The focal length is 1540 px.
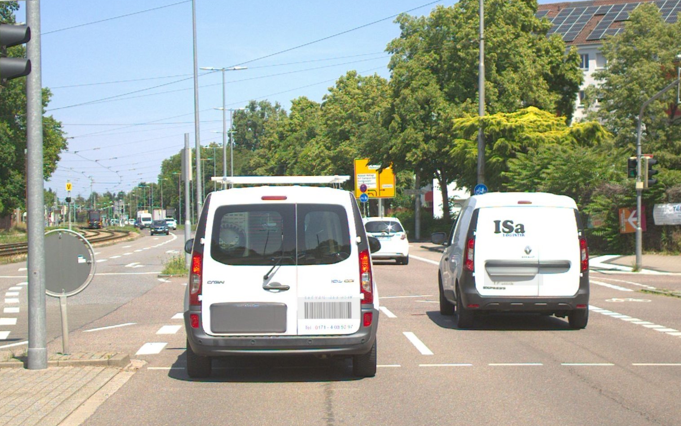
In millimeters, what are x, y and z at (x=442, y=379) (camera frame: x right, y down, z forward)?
(924, 1500, 13940)

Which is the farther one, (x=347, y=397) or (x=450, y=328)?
(x=450, y=328)

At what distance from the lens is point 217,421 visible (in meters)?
11.1

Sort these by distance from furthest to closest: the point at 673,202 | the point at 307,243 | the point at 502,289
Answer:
1. the point at 673,202
2. the point at 502,289
3. the point at 307,243

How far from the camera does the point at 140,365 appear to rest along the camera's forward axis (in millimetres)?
15353

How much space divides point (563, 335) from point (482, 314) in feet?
3.87

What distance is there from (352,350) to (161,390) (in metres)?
1.66

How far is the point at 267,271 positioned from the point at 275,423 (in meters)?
2.34

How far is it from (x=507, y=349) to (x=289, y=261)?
4.53m

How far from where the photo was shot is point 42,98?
14.8m

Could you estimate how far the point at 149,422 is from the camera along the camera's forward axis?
11.2 meters

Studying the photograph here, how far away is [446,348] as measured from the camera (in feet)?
56.0

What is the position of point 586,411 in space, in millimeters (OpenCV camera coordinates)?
(1862, 1494, 11658)

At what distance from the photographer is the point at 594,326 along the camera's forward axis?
19.7 metres

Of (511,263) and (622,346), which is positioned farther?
(511,263)

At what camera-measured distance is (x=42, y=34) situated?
1467cm

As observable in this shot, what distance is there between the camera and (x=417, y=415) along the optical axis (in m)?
11.5

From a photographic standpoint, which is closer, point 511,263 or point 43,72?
point 43,72

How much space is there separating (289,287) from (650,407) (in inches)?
127

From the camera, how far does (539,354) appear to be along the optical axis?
16293 millimetres

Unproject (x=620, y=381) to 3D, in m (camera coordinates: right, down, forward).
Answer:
(2.51, 1.50, 13.78)

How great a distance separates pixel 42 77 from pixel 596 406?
243 inches

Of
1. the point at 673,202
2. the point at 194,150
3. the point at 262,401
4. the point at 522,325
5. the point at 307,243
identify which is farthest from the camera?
the point at 673,202
